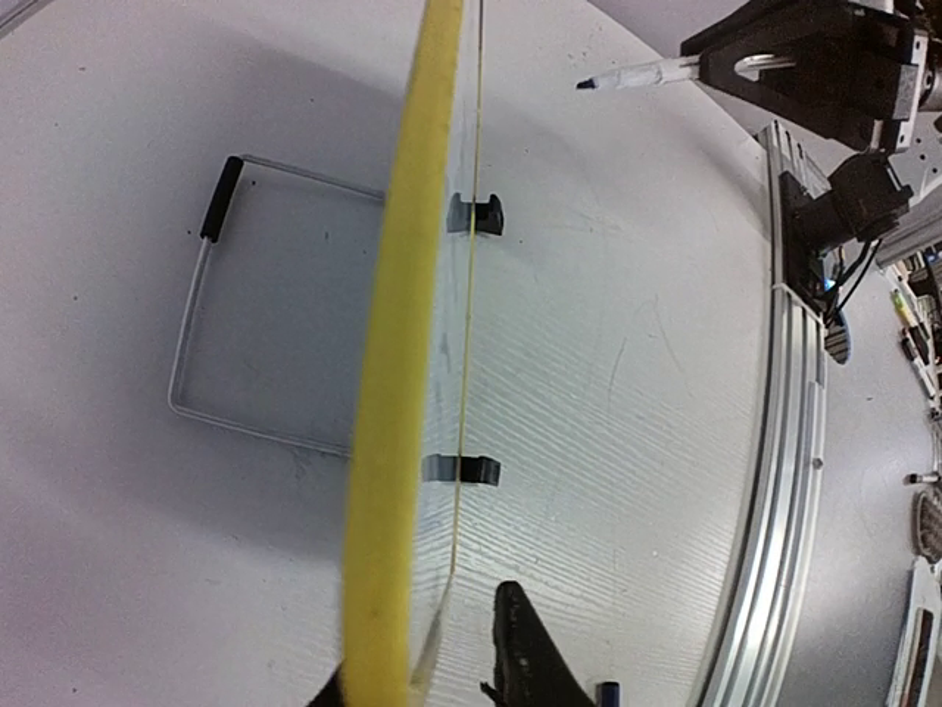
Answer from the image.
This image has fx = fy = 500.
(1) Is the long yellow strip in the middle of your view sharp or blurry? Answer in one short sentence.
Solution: The yellow strip looks somewhat blurry.
(2) Which side of the fingers is the black grip at 222,199 on, and how far over (metres)?
Solution: left: 0.133 m
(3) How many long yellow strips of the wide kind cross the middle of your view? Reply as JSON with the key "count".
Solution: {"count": 1}
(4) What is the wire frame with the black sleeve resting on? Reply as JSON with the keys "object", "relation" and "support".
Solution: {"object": "wire frame with black sleeve", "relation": "on", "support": "white surface"}
